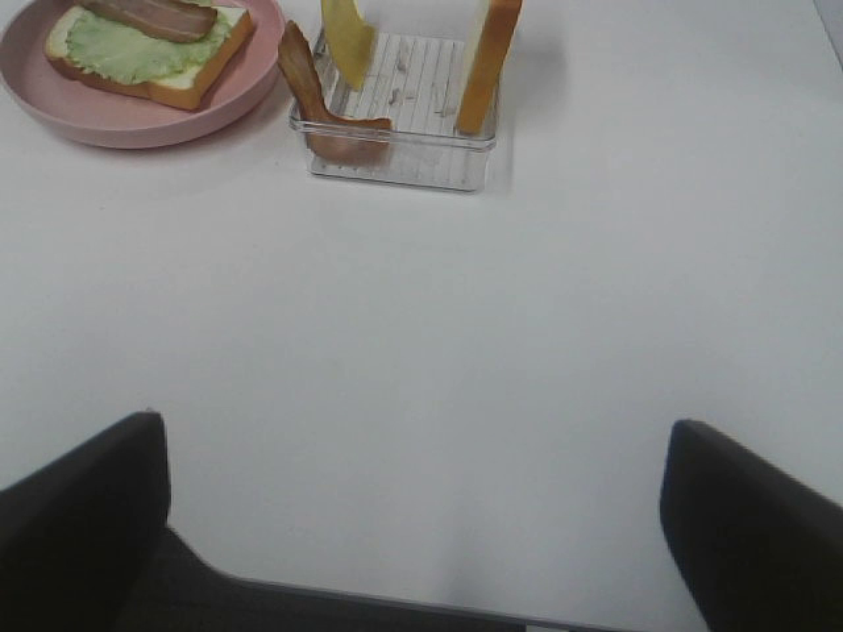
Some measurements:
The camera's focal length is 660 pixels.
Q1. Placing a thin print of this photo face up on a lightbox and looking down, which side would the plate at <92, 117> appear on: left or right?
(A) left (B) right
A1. (A)

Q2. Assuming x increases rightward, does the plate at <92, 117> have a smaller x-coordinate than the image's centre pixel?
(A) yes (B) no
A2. (A)

